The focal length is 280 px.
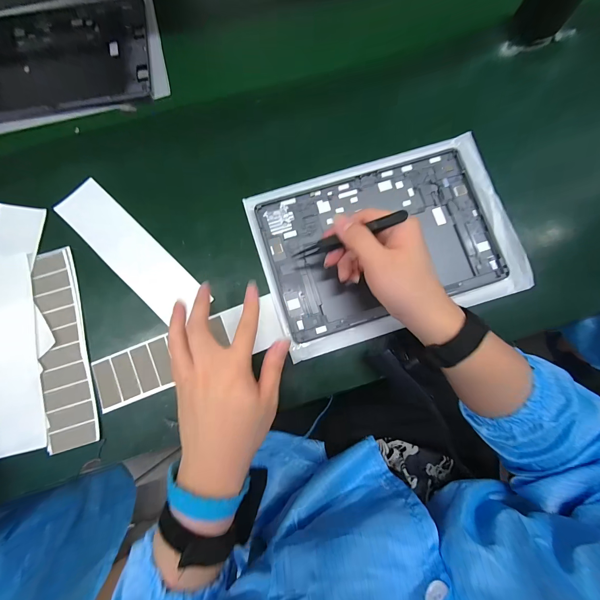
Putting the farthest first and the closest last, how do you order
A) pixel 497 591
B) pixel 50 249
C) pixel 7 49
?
pixel 7 49, pixel 50 249, pixel 497 591

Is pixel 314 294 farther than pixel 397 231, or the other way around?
pixel 314 294

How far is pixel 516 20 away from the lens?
1.197 ft

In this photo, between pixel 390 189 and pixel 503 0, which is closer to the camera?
pixel 390 189

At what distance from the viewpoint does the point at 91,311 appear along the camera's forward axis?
0.32 m

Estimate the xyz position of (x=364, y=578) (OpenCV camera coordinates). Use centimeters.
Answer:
(4.2, 18.3, 18.6)

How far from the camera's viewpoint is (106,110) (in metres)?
0.36

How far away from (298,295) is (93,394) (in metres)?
0.25

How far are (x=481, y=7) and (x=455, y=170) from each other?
31.1 centimetres

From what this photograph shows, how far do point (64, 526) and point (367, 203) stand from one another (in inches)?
27.94

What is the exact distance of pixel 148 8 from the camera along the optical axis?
395mm

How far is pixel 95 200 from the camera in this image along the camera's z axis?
1.132ft

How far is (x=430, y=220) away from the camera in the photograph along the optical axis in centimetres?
33.8

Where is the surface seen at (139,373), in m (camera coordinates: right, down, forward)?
(-0.177, 0.082, 0.313)

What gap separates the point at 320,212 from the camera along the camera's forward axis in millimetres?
335

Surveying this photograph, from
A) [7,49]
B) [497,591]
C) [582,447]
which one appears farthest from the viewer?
[7,49]

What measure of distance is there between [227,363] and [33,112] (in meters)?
0.42

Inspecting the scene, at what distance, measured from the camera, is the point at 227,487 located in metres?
0.22

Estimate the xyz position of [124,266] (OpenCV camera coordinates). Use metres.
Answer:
(-0.207, -0.040, 0.333)

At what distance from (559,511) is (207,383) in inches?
12.78

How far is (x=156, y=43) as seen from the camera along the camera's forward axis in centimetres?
38.5

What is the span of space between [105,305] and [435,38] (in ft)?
2.14
